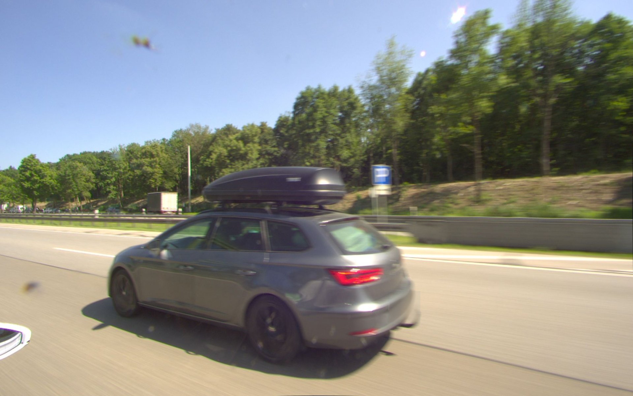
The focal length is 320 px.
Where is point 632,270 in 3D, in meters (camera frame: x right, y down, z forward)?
(7.18, 1.45, 7.36)

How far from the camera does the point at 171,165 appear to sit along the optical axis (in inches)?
2991

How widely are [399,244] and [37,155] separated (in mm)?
75719

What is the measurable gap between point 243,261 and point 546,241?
34.5 feet

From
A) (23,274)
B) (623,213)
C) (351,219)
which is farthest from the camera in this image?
(623,213)

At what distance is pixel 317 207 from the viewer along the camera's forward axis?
3.87 metres

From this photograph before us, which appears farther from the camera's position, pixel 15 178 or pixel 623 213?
pixel 15 178

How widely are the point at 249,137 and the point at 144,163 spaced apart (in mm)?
34968

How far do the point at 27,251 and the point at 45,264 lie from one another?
11.3 ft

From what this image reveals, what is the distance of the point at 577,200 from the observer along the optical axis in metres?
21.6

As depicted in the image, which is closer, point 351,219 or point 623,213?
point 351,219

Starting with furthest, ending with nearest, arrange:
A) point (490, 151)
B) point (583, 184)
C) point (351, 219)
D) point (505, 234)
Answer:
point (490, 151), point (583, 184), point (505, 234), point (351, 219)

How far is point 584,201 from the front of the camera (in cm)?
2131

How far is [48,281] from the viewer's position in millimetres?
6408

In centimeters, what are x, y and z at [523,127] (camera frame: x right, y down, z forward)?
(2541, -909, 3992)

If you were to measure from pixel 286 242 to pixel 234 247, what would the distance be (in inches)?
28.0

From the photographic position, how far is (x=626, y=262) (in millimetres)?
8318

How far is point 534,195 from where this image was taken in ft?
80.3

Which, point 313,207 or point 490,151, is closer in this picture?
point 313,207

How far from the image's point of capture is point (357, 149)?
194 feet

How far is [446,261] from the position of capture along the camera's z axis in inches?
340

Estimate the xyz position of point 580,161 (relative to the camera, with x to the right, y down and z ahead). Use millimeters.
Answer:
(29026, -4468, 35692)

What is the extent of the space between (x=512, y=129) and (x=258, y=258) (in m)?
44.8
